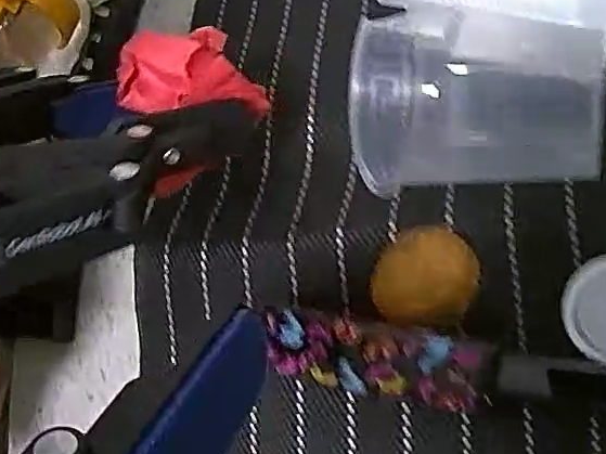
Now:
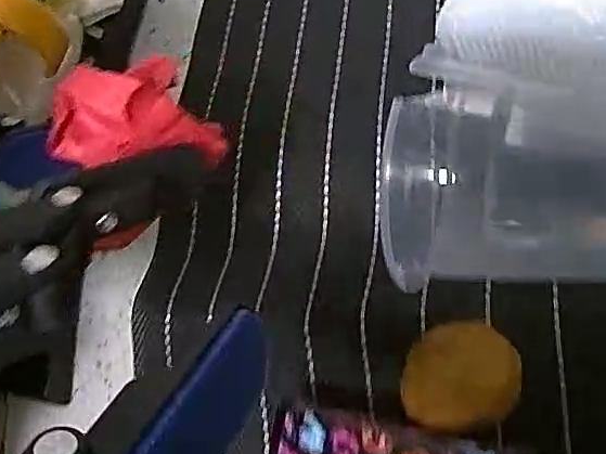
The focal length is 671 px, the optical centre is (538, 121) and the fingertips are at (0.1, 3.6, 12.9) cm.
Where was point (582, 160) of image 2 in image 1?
[525, 74]
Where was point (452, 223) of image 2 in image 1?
[418, 139]
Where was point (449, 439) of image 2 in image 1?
[412, 327]
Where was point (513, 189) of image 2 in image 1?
[468, 104]
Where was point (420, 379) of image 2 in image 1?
[387, 275]
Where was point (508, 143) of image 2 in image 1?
[457, 55]
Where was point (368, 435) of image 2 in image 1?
[340, 327]
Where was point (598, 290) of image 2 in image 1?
[545, 192]
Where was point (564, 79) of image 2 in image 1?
[510, 10]
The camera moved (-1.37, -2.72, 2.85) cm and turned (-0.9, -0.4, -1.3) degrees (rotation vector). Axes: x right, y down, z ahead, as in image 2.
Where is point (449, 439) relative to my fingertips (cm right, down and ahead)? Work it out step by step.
In image 1: (412, 327)
Lens distortion: too large to triangulate
Depth by eye ≈ 16.7 cm
Right of the camera ≈ -2.4 cm
Down from the camera ≈ 8.7 cm
Offset = (right, down, depth) - fingertips = (-2.4, 8.7, 16.7) - (0.1, 3.6, 12.9) = (-2.5, 5.1, 3.8) cm
Between the fingers? no
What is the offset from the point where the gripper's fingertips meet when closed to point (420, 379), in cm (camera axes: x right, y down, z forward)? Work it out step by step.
In image 1: (387, 275)
Lens distortion: too large to triangulate
Depth by eye ≈ 17.6 cm
Right of the camera ≈ -3.3 cm
Down from the camera ≈ 7.3 cm
Offset = (right, down, depth) - fingertips = (-3.3, 7.3, 17.6) - (0.1, 3.6, 12.9) = (-3.4, 3.7, 4.7) cm
Between the fingers? no
